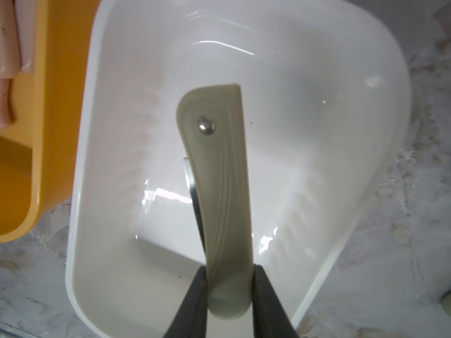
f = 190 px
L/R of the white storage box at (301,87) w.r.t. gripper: right
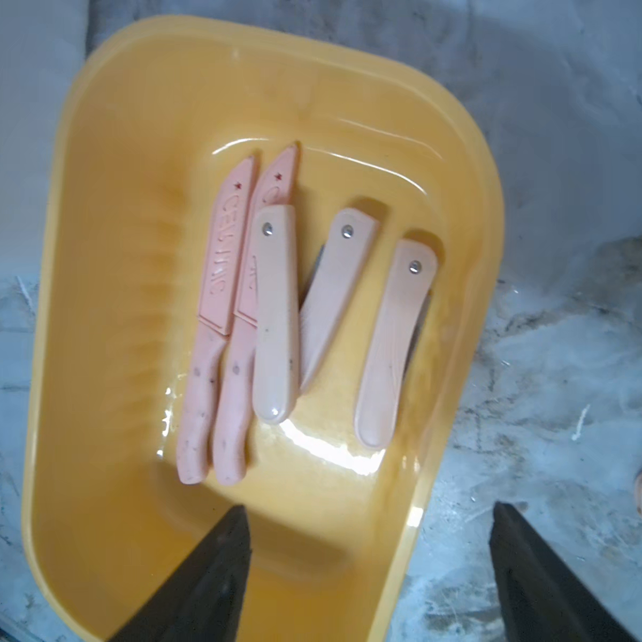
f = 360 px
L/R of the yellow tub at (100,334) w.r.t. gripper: left
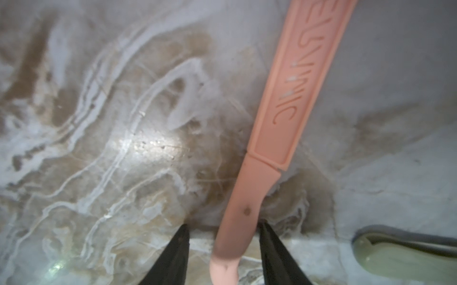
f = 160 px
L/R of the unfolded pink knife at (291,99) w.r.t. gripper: right
